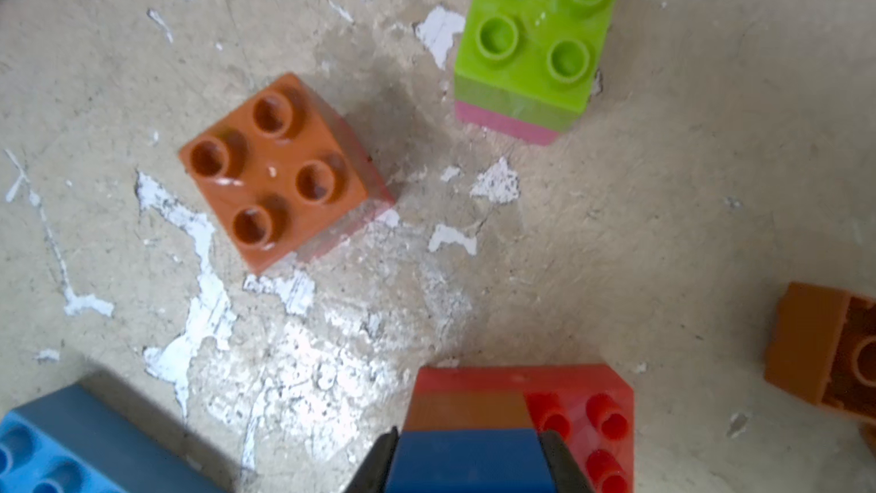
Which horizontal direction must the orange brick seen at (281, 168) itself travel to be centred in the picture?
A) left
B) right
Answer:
B)
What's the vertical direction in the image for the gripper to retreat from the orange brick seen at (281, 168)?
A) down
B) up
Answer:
A)
